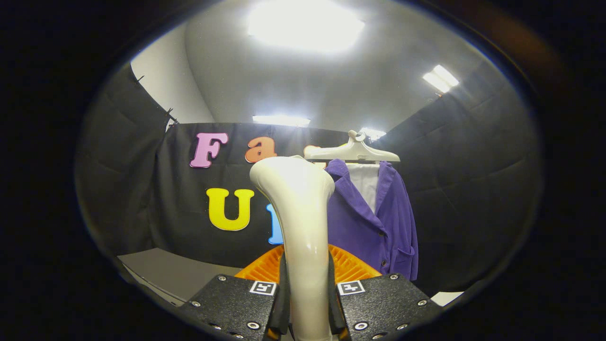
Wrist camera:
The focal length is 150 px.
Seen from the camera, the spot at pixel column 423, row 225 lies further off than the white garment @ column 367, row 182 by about twenty-two centimetres.
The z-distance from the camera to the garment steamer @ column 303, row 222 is eleven centimetres.
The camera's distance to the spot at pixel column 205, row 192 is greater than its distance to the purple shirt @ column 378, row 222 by forty-three centimetres.
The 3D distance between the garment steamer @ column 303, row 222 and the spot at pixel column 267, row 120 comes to two hundred ninety-nine centimetres.
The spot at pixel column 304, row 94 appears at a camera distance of two hundred eleven centimetres.
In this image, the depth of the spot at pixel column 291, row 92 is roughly two hundred five centimetres.
